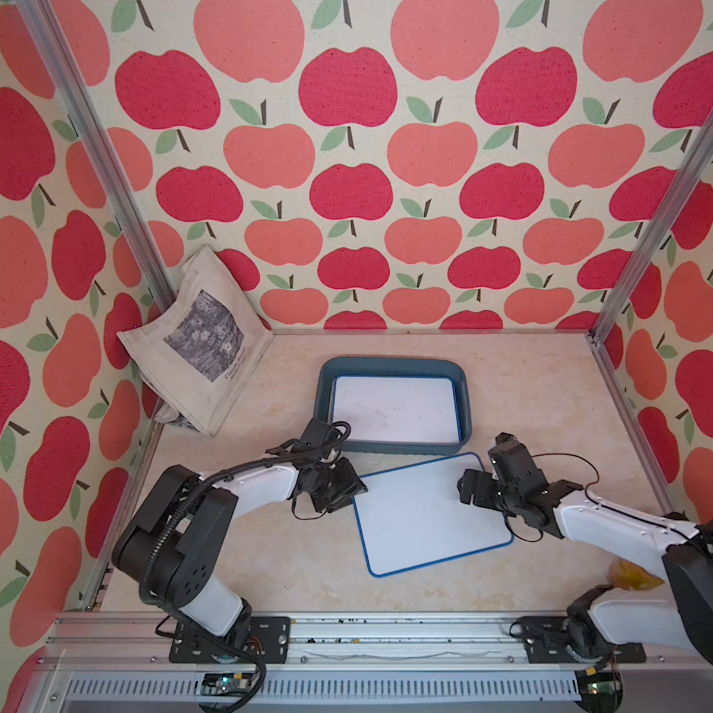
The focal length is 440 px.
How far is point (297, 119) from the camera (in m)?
0.857
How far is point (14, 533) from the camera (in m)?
0.682
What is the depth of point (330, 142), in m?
0.900
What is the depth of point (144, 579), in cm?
45.8
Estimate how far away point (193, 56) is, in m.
0.775
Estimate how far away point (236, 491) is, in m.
0.518
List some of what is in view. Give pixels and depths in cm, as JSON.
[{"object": "aluminium base rail", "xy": [65, 669], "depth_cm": 73.0}, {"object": "beige printed canvas bag", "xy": [195, 360], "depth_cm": 104.1}]
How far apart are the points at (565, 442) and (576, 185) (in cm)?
57.7
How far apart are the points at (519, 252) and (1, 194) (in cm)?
101.9
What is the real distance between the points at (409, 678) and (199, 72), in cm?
112.8
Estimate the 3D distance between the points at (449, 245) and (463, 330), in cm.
27.7
